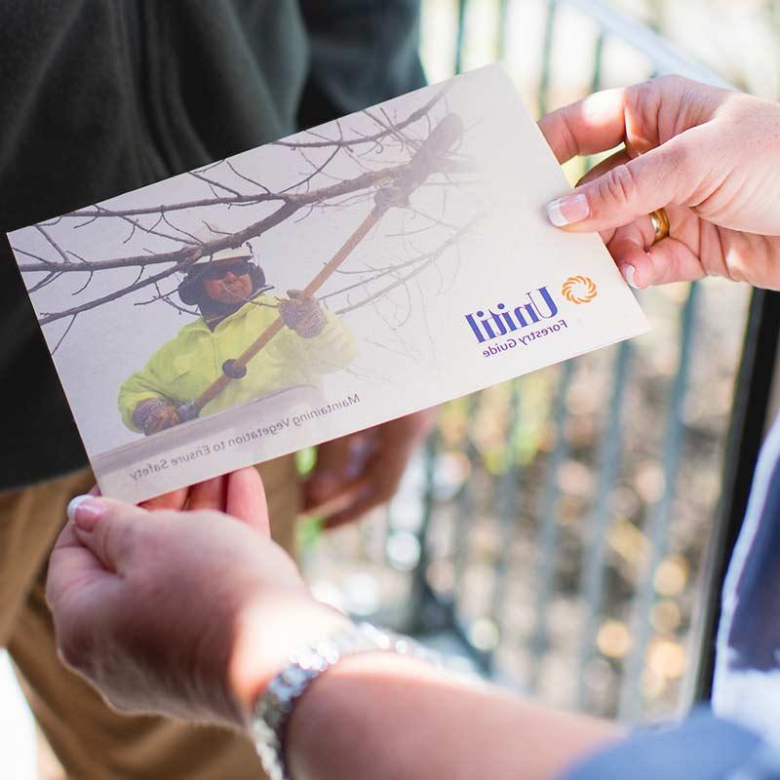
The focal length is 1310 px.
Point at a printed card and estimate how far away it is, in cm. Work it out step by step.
Position in the image: (317, 286)
Edges: (54, 359), (595, 237)
Size in pixels = sqrt((595 - 54)**2 + (359 - 237)**2) = 555 px
Actual size ~ 20.5 cm
Distance from the camera = focal length * actual size / size in pixels = 1310 * 20.5 / 555 = 48.4 cm
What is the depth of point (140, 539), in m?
0.422
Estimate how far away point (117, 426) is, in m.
0.468
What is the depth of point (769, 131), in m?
0.495
